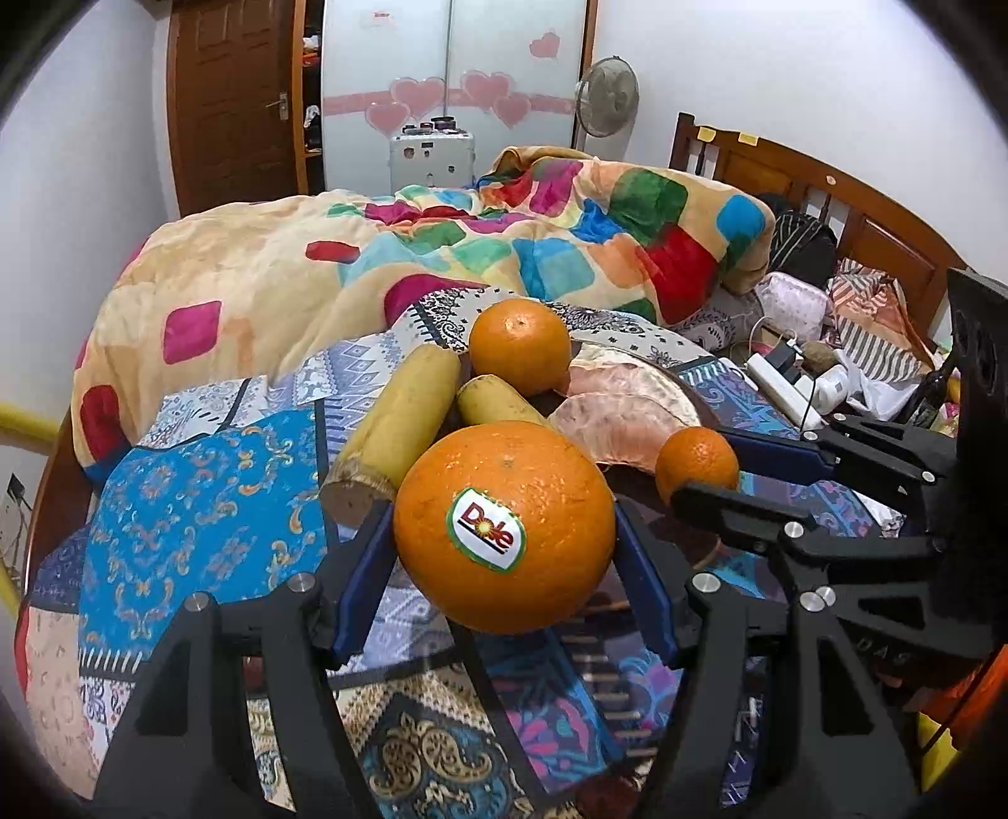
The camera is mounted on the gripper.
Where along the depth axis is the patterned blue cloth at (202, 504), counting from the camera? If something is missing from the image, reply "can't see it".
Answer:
17.3 centimetres.
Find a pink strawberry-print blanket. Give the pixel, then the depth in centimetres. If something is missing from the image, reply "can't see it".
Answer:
can't see it
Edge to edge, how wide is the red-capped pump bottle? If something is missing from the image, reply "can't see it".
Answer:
can't see it
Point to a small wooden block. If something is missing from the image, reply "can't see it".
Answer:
can't see it
